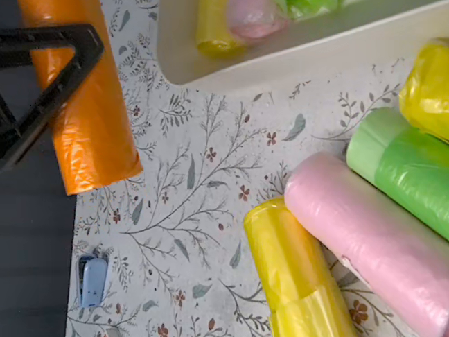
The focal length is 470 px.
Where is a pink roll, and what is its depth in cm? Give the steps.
Position in the image: (414, 269)
Edge pixels: (360, 277), (409, 213)
Span in the image = sqrt((409 - 360)**2 + (277 - 213)**2) = 81 px
Real span ~ 4.5 cm
Distance from the camera = focal length * real span / span in the image = 470 * 4.5 / 81 = 26.1 cm
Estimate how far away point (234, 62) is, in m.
0.429
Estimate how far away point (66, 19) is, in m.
0.243
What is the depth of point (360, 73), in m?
0.352
